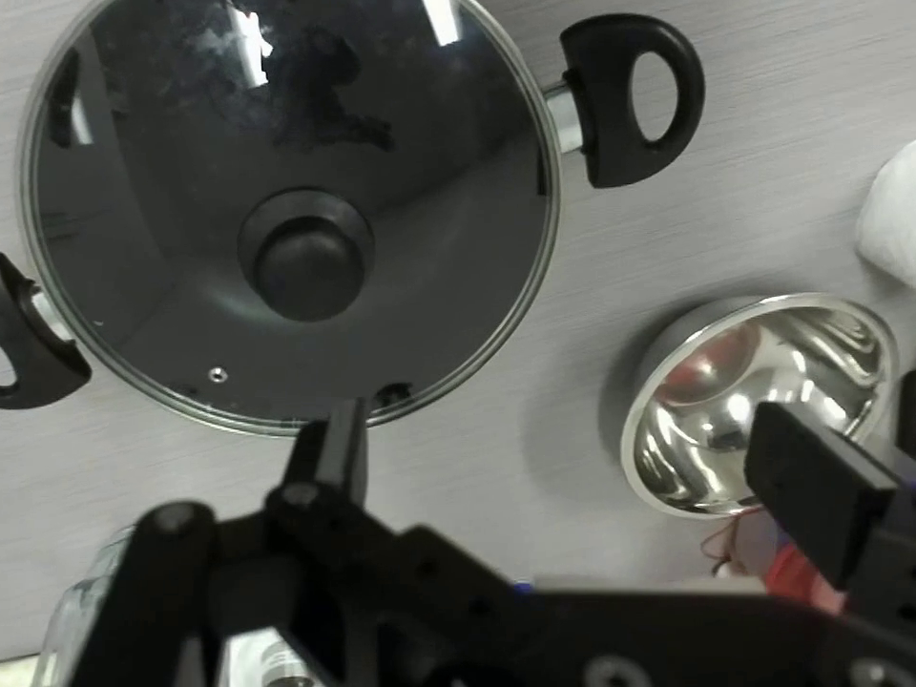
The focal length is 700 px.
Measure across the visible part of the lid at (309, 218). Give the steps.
Actual span: about 25.2 cm
Endpoints: (20, 218), (558, 218)
Span in pixels = 558 - 20 = 538 px
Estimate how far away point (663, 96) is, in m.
0.435
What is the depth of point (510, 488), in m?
0.599
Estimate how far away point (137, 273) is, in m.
0.344
